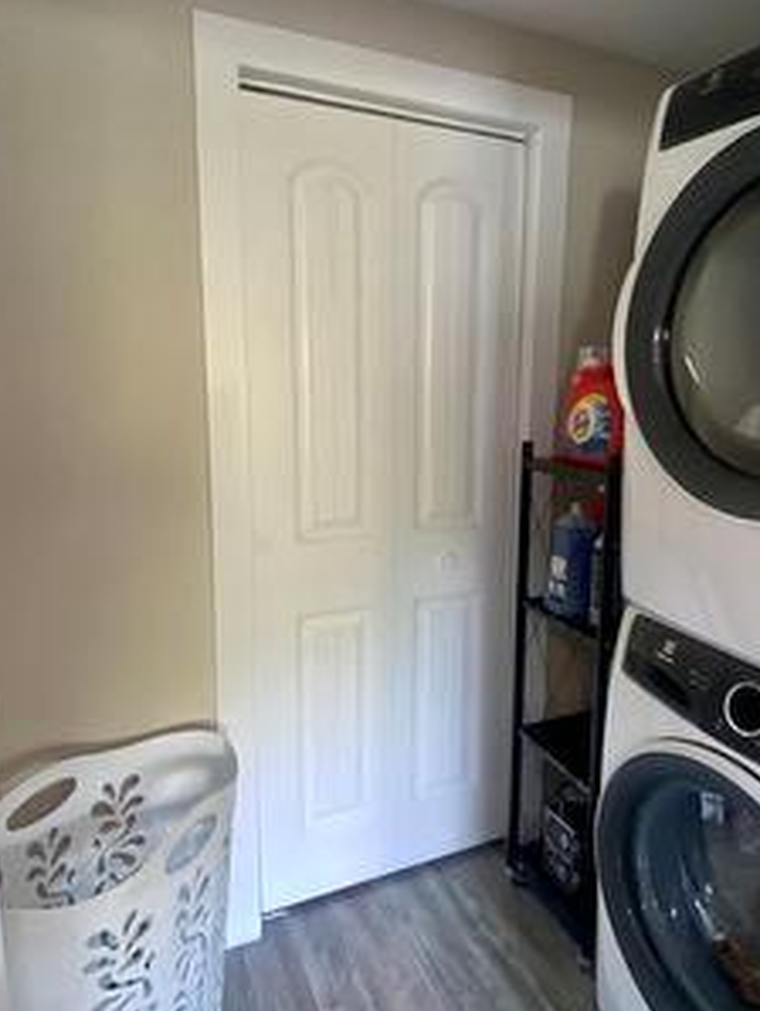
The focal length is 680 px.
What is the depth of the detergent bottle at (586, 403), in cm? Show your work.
Edges: (597, 346), (588, 460)
Physical size ≈ 24.7 cm
Size in pixels = √((597 − 588)² + (460 − 346)²) = 114 px
Distance = focal length × physical size / size in pixels = 680 × 24.7 / 114 = 147.3 cm
